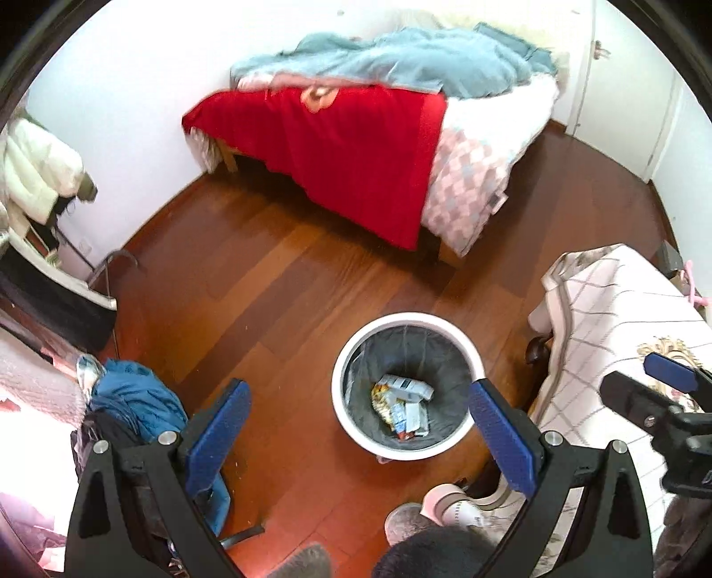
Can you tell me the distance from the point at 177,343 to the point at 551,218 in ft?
5.24

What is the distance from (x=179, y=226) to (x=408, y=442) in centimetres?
142.5

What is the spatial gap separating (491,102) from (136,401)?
4.188ft

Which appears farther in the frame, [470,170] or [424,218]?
[424,218]

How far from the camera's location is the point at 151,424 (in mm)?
480

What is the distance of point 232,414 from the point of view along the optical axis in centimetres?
9.2

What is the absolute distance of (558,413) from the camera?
294mm

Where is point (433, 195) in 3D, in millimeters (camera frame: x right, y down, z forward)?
(186, -259, 612)

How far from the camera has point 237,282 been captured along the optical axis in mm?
924

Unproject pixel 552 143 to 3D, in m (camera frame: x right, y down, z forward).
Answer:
(1.431, -1.164, 1.359)

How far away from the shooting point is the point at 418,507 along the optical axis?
0.48 meters

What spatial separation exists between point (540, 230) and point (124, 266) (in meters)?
2.06

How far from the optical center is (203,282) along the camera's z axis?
0.94 meters

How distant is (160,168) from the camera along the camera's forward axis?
1075 millimetres

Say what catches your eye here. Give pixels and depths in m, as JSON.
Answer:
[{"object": "round white trash bin", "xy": [345, 369], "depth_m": 0.449}, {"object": "bed", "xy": [356, 133], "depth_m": 0.628}]

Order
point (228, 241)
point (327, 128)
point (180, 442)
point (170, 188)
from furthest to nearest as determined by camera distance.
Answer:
point (170, 188)
point (228, 241)
point (327, 128)
point (180, 442)

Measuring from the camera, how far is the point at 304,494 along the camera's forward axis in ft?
1.81

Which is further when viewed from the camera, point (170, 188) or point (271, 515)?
point (170, 188)
